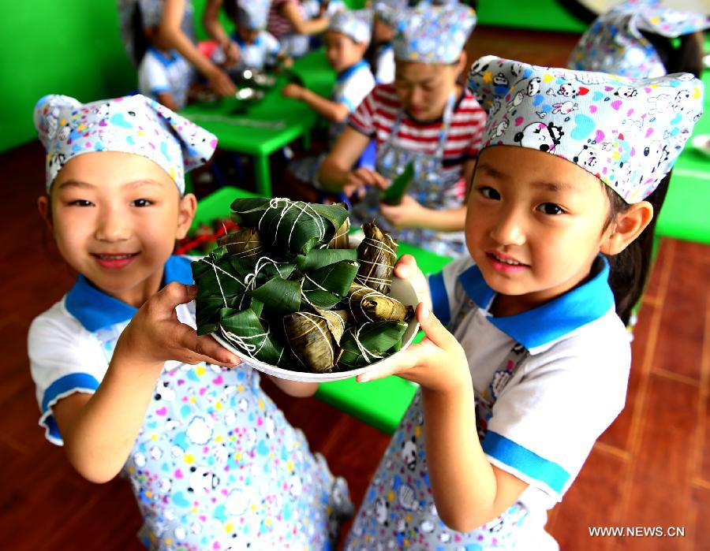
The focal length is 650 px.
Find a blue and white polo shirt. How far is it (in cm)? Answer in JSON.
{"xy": [547, 377], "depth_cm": 72.0}
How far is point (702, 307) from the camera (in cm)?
211.4
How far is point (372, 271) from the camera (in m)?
0.617
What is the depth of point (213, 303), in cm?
55.6
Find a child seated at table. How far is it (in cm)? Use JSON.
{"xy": [345, 87], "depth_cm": 208.8}
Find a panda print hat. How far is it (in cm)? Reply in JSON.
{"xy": [590, 119], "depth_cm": 66.6}
